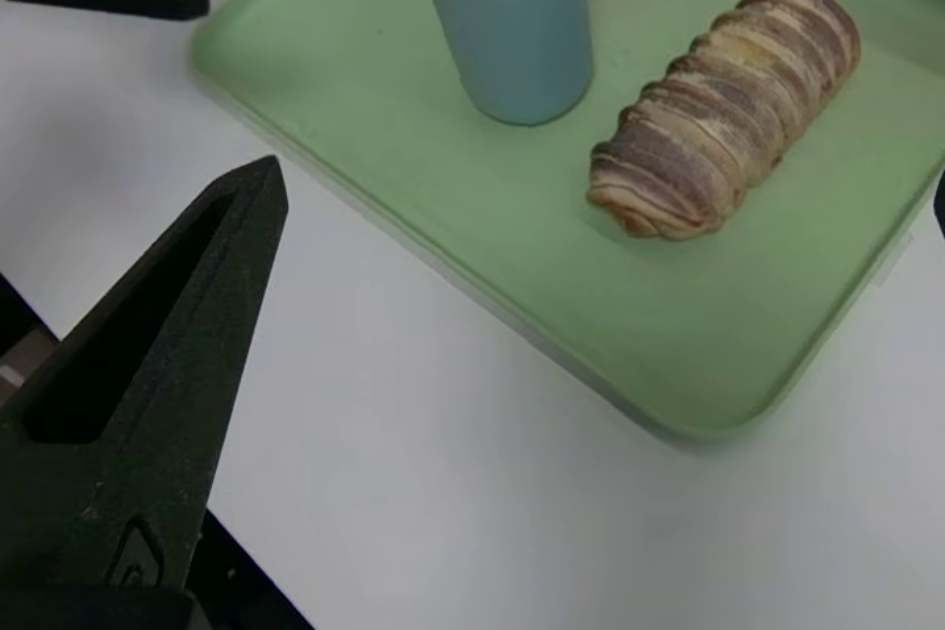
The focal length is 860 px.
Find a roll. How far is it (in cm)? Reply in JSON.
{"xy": [725, 111], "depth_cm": 37.0}
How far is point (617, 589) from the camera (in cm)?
32.1
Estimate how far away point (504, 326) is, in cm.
38.2
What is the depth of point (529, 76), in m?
0.40
